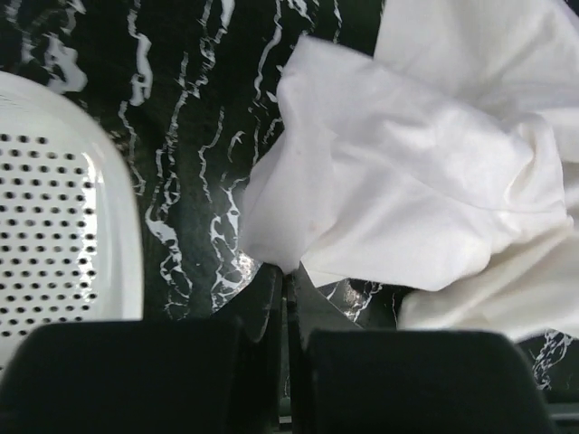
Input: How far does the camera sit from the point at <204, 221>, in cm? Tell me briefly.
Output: Maybe 31.2 centimetres.
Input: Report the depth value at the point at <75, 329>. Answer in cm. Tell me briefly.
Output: I'd say 3.4 centimetres.
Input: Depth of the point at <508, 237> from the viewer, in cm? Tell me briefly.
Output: Estimated at 28.6 centimetres.
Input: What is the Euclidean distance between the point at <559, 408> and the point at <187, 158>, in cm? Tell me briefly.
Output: That's roughly 61.8 centimetres.
